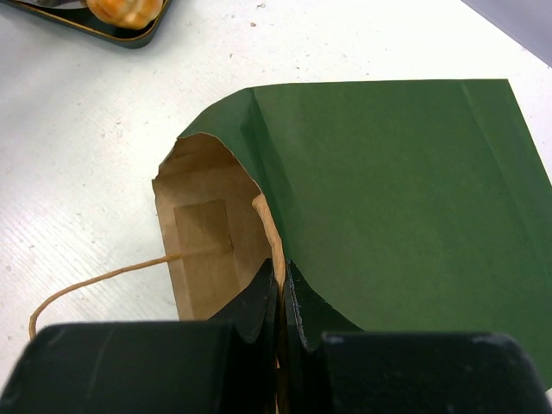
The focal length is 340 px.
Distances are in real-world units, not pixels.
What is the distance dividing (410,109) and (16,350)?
369mm

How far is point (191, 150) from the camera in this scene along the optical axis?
210 millimetres

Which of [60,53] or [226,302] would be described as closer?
[226,302]

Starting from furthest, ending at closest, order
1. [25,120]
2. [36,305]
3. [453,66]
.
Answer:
[453,66] > [25,120] > [36,305]

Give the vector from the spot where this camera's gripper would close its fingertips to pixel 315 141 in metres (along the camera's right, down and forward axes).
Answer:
(0.020, -0.059, 0.047)

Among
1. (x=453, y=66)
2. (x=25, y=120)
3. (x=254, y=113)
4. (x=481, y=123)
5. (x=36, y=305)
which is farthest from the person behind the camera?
(x=453, y=66)

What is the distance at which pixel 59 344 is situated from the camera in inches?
1.27

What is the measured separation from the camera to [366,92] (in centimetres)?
22.2

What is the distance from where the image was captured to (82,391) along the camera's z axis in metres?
0.029

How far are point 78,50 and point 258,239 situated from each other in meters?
0.278

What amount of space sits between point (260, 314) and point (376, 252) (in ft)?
0.422

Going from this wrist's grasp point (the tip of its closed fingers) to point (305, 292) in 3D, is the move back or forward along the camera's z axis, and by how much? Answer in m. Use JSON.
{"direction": "back", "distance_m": 0.046}

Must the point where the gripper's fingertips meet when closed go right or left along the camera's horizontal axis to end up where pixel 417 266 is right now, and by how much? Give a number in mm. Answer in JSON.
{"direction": "right", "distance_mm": 85}

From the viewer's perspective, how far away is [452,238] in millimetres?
224

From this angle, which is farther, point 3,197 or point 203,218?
point 3,197

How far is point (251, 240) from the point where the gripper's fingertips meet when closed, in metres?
0.129

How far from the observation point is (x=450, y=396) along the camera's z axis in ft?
0.098

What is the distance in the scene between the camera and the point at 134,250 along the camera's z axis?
31.0 centimetres

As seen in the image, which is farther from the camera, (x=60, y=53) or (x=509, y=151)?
(x=60, y=53)

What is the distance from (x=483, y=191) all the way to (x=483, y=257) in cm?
4.8

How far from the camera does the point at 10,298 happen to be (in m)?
0.290

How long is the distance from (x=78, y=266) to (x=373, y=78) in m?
0.355

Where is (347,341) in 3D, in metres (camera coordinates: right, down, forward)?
(0.006, 0.013, 0.033)

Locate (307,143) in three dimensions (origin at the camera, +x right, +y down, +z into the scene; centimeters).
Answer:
(1.4, -3.9, 19.4)

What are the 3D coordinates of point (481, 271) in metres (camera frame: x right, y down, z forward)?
(0.133, 0.039, 0.226)

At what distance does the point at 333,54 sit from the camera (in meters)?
0.380

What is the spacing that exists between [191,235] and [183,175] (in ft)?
0.157
